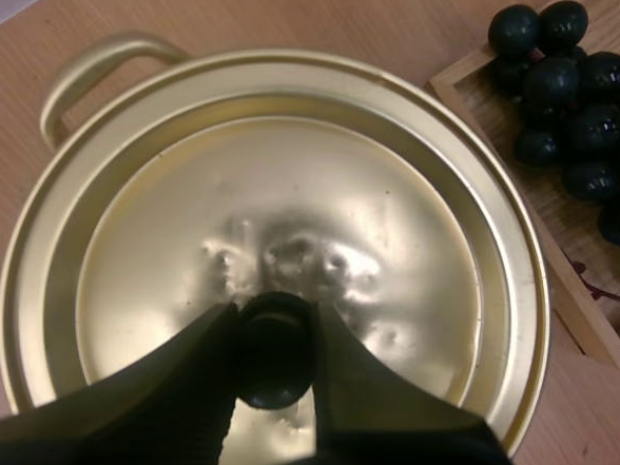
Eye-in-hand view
Which is nearer to us in this shot, point (x=568, y=58) or point (x=509, y=376)?
Answer: point (x=509, y=376)
Which lies at the greater depth: point (x=598, y=61) or point (x=557, y=361)?
Answer: point (x=557, y=361)
For this image, is point (x=557, y=192) less than 17 inches away from the camera?
Answer: yes
how far away is point (x=598, y=61) from point (x=475, y=90)
A rough figure will do. Say it as you would aloud.
Answer: two inches
how far away is point (x=603, y=422) from the camera in this shot
A rough figure will do. Say it as you would aloud.
Answer: eight inches
Tell me the distance from the camera to point (x=475, y=90). A rough figure will do. Say it as you would aloud.
Answer: eight inches
